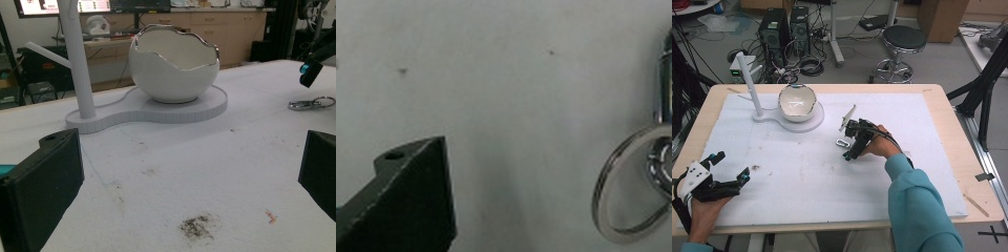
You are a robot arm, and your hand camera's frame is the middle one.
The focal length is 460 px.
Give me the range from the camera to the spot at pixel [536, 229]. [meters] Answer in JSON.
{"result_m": 0.115}
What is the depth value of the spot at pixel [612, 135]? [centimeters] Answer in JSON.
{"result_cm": 11.5}
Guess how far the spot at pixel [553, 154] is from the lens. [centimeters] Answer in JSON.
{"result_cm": 11.7}
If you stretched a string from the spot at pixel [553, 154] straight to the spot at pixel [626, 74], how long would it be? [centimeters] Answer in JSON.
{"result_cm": 2.8}
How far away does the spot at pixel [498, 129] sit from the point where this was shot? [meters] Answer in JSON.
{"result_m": 0.119}
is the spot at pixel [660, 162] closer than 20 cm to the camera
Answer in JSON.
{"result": true}
